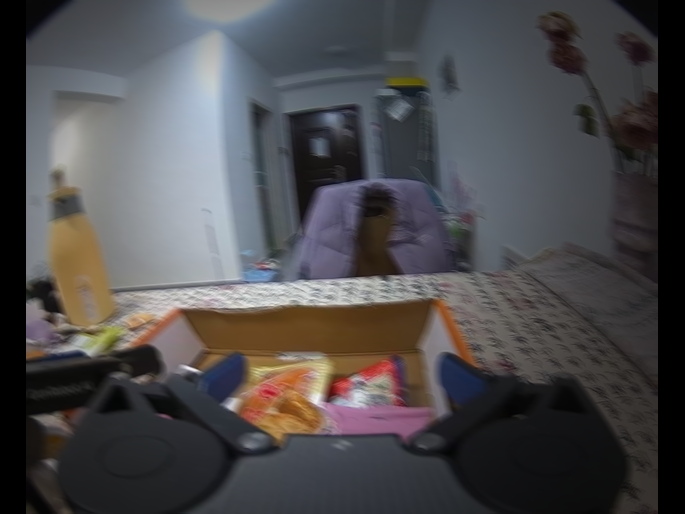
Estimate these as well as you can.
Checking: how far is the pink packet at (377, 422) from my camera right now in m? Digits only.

0.18

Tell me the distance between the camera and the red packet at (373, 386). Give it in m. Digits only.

0.24

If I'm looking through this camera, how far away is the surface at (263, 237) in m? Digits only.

3.44

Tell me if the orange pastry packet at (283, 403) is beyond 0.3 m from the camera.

no

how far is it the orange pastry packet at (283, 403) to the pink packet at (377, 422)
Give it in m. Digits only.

0.08

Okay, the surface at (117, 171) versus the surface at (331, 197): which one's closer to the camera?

surface at (331, 197)

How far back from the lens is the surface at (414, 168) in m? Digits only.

2.76

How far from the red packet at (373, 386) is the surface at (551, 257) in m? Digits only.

0.66

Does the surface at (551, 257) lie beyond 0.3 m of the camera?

yes

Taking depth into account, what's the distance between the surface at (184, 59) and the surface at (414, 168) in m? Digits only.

2.71

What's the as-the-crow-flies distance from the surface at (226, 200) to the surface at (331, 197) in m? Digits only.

1.82

